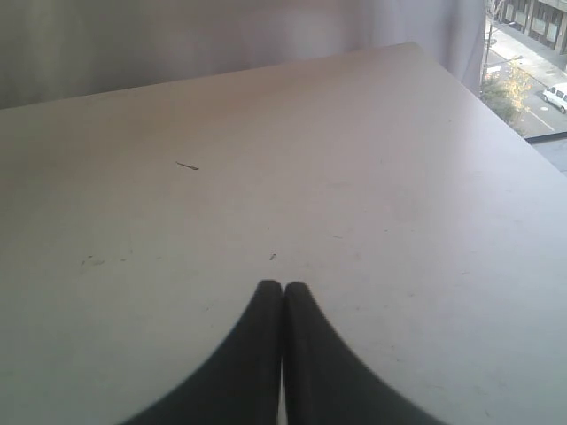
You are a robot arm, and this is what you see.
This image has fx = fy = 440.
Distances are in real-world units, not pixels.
distance the spot at pixel (389, 99) and the spot at pixel (547, 371)
Roughly 34.8 cm.
Give me the depth of the spot at pixel (547, 371).
Roughly 23.7 cm.
From where this photo was taken, how far away is the spot at pixel (285, 169)?
Roughly 43.3 cm.
Depth to the spot at pixel (389, 99), please.
Roughly 51.7 cm.
Please report the distance between the lens and the spot at pixel (441, 367).
Roughly 24.8 cm.
